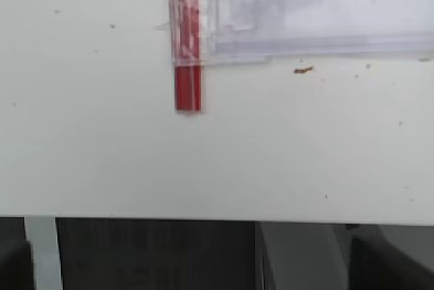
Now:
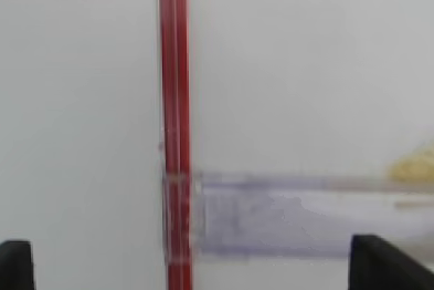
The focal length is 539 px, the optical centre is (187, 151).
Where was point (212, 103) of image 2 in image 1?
out of view
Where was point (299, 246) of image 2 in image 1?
out of view
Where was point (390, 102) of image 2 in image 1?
out of view
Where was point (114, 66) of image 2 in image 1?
out of view
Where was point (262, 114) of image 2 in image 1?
out of view
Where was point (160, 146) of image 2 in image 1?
out of view
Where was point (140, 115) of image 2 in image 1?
out of view
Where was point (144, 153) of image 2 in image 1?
out of view
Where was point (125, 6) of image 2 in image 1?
out of view
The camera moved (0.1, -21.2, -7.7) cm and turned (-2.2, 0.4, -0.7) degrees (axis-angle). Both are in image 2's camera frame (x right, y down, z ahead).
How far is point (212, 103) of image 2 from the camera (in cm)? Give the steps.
In image 1: out of view, so can't triangulate
Estimated depth ≈ 21.9 cm
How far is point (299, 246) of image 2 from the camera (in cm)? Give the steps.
In image 1: out of view, so can't triangulate
Estimated depth ≈ 23.7 cm
